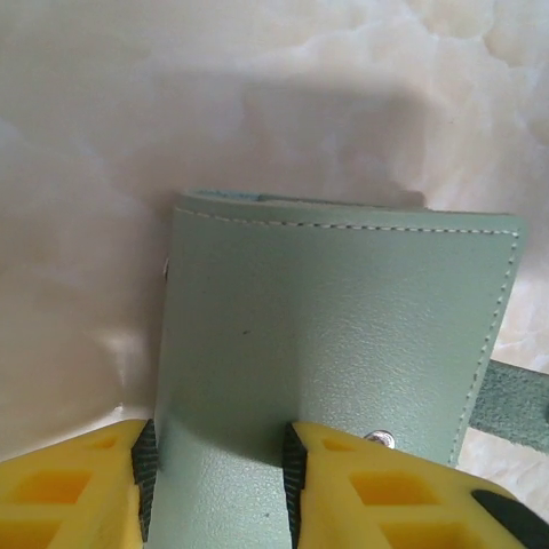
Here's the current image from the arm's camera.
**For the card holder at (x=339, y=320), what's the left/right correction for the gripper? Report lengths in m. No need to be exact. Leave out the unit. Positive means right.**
0.02

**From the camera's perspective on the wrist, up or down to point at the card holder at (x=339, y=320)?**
up

